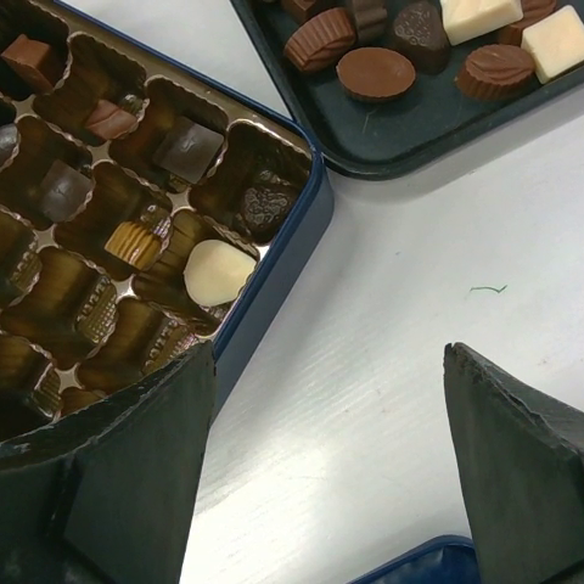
Q1. How far do the arm's fingertips sit from the gold compartment liner @ (26, 316)?
A1. Approximately 156 millimeters.

Q2. How far is the black tray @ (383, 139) displaced sideways from the gripper fingers?
A2. 27 millimeters to the right.

Q3. The black tray: how far in front of the fingers, along the direction the hand points?
A3. Approximately 145 millimeters.

